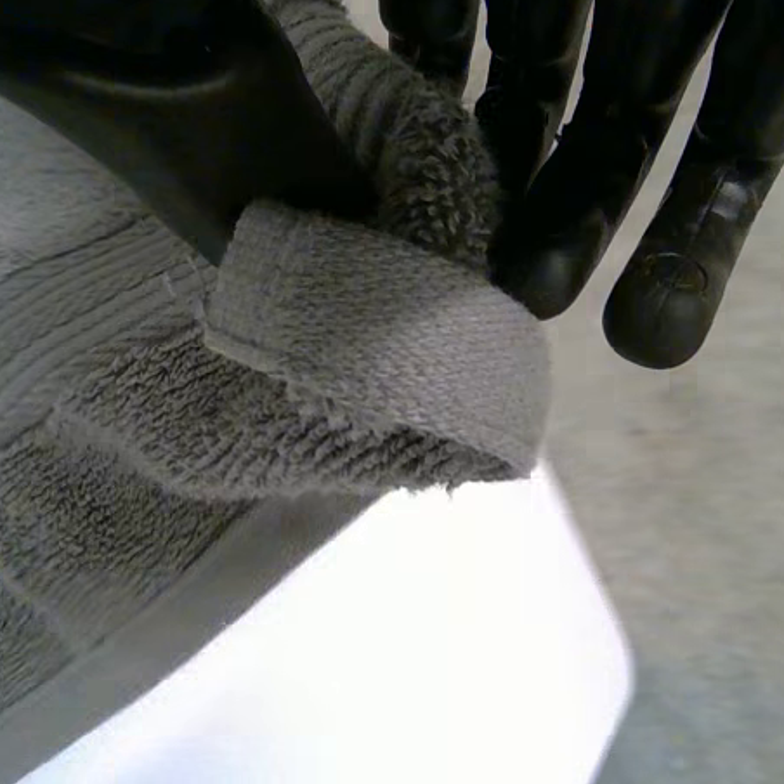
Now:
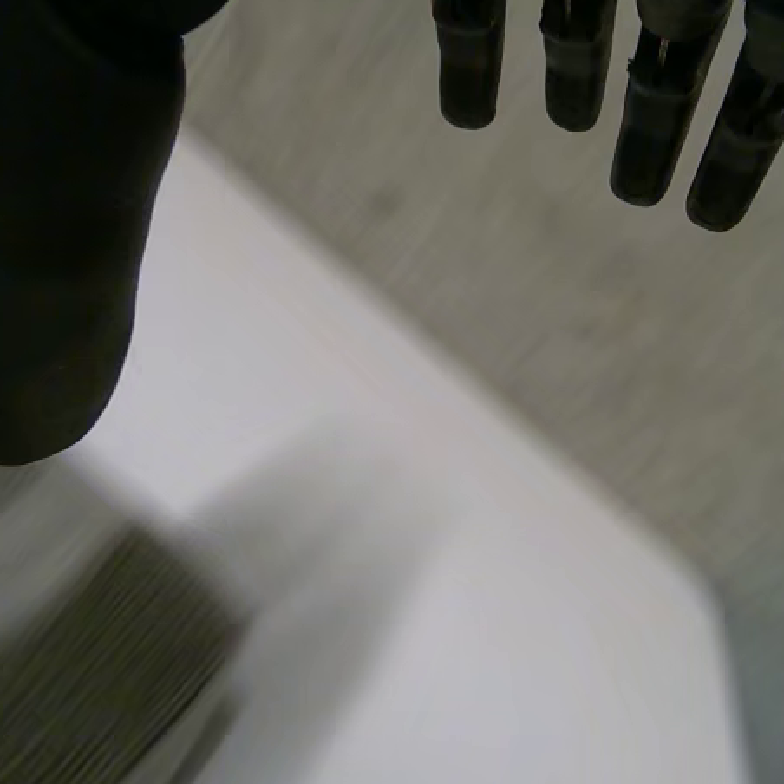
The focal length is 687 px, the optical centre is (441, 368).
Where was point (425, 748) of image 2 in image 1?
[316, 705]
